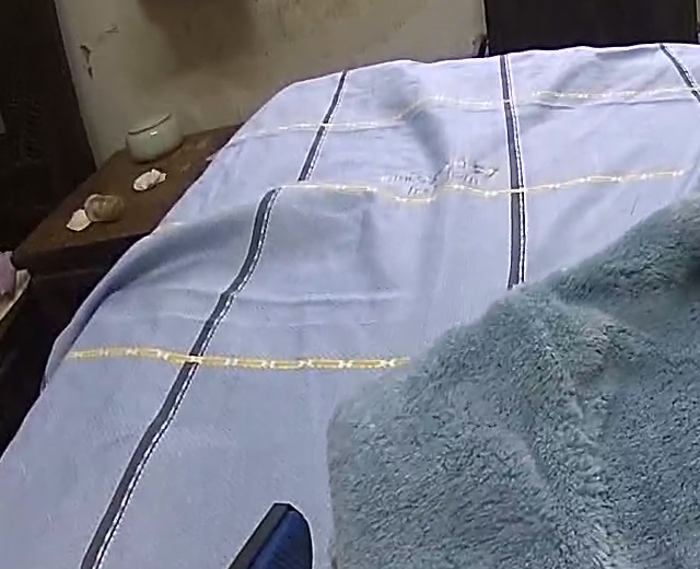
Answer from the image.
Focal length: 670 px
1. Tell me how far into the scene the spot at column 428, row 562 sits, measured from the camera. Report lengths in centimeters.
12.9cm.
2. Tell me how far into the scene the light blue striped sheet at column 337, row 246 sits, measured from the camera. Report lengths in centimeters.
39.7cm.
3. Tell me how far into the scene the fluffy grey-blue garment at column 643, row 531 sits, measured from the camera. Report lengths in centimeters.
12.2cm.
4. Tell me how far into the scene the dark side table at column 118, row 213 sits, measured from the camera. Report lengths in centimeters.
126.9cm.
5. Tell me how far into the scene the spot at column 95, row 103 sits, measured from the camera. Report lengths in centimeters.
156.6cm.
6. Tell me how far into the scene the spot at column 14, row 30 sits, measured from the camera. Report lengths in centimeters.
134.5cm.
